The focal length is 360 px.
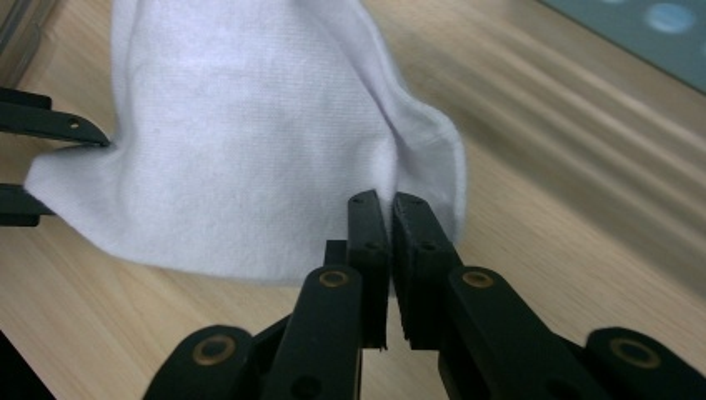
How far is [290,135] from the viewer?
0.098m

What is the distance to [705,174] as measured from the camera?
0.333 feet

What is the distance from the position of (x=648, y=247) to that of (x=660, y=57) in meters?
0.053

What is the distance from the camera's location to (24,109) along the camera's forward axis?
116 millimetres

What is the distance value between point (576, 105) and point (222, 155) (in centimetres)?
10.6

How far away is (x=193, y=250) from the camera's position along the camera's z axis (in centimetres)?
10.0

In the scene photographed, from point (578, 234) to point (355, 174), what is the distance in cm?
7.1

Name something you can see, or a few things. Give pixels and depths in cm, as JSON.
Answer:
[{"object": "cloth", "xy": [252, 150], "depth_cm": 9.8}]

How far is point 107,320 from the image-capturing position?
152 mm

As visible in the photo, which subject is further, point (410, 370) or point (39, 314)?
point (39, 314)

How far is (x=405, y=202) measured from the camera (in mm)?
90

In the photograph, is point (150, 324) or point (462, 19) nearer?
point (462, 19)

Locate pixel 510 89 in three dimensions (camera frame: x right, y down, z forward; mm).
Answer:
(50, -35, 115)

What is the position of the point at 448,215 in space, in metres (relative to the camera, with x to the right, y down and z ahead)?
(0.028, 0.005, 0.105)

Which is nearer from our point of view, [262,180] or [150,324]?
[262,180]

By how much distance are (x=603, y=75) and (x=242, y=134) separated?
0.108m

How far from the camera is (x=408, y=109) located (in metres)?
0.096

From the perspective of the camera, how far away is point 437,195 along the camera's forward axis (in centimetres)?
9.8
